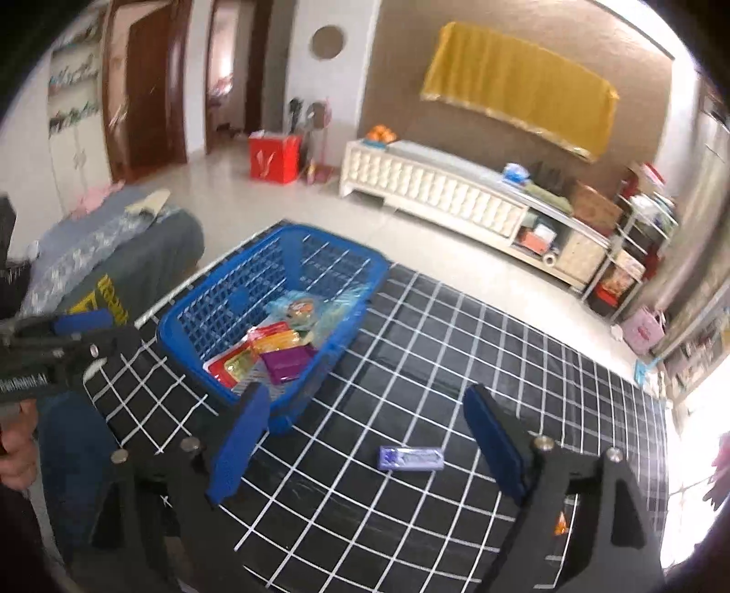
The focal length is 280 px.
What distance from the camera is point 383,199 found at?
1804 millimetres

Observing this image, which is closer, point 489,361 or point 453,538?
point 453,538

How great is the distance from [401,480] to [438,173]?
154.1 cm

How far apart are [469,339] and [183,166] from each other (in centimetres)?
306.1

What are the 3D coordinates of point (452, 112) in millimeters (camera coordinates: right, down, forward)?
(553, -1273, 1391)

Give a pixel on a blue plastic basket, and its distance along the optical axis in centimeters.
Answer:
(201, 310), 28.8 centimeters

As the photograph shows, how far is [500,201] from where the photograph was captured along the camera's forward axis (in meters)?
1.352

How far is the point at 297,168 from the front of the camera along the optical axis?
1.859m

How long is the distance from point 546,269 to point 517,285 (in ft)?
1.043

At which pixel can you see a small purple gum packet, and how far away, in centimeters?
(411,457), 28.8 centimeters

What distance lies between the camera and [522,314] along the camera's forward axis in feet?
3.983

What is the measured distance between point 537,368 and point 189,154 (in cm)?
328.5

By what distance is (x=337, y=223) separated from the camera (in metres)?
1.515

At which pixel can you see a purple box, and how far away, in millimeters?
(288,363), 307 millimeters

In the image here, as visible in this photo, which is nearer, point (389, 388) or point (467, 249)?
point (389, 388)

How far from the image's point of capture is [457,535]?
23.5 centimetres

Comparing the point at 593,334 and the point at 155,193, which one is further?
the point at 593,334

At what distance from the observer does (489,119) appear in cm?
131.4

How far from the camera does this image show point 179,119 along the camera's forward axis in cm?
183.9

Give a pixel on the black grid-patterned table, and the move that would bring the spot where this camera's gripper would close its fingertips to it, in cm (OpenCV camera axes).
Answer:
(502, 365), offset (22.8, 5.5, 29.5)

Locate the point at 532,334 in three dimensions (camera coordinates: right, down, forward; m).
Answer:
(0.331, 0.046, 0.486)
